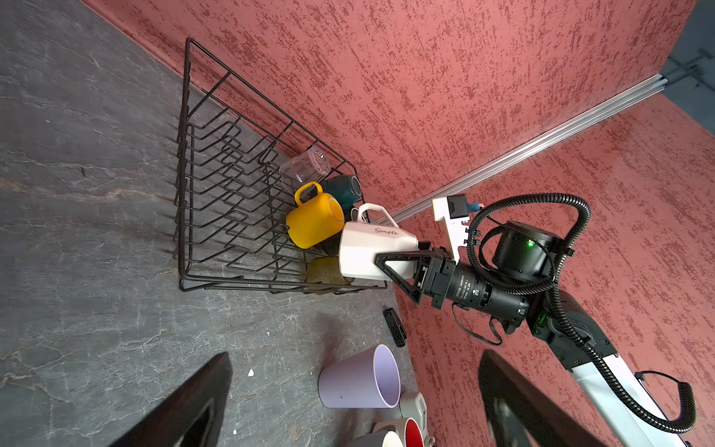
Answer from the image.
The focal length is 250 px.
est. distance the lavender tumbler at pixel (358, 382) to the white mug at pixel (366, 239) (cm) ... 22.1
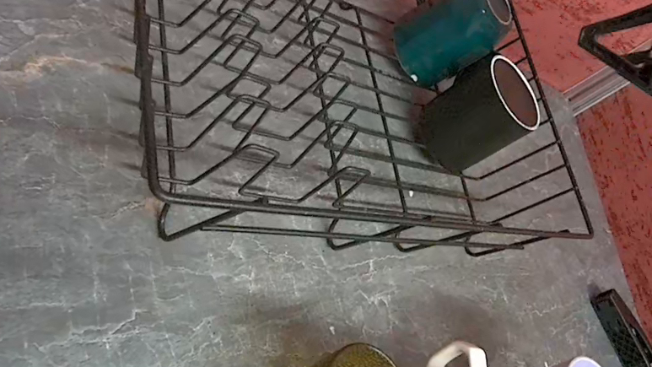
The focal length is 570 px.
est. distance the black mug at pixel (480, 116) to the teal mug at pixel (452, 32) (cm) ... 9.5
